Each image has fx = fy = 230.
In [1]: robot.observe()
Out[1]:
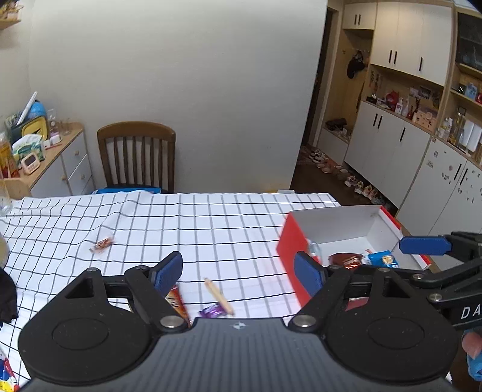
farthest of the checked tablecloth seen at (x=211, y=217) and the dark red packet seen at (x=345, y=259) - the checked tablecloth
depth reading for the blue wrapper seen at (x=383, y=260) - 37.8 centimeters
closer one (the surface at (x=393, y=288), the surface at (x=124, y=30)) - the surface at (x=393, y=288)
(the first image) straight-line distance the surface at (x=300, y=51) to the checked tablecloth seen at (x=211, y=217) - 104.2 centimeters
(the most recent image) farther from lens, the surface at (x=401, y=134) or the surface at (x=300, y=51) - the surface at (x=401, y=134)
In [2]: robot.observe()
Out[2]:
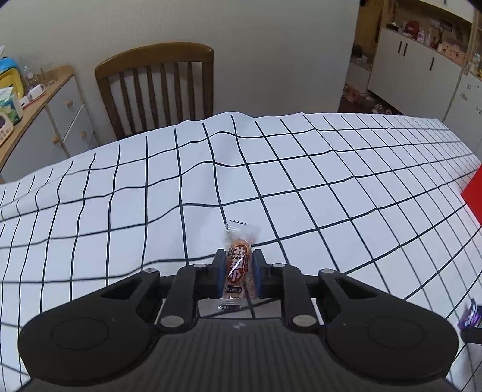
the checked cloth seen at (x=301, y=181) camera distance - 22.2 centimeters
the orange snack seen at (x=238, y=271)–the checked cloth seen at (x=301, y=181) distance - 12.8 centimeters
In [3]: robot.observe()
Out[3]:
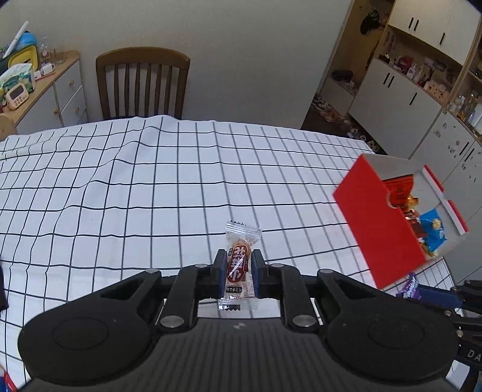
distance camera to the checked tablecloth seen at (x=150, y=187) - 32.6 centimeters
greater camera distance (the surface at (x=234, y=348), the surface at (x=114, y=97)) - the surface at (x=114, y=97)
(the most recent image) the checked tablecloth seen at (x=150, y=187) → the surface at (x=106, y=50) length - 86.4 centimeters
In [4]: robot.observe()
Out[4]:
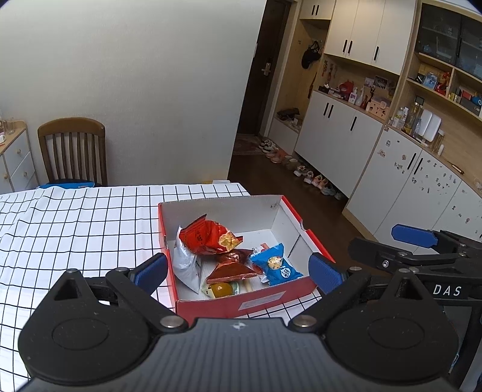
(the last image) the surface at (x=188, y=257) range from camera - 40.3 centimeters
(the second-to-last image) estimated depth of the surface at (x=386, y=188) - 28.2 centimeters
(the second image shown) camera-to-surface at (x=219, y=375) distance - 4.0 centimeters
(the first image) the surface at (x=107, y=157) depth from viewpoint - 105.9 centimeters
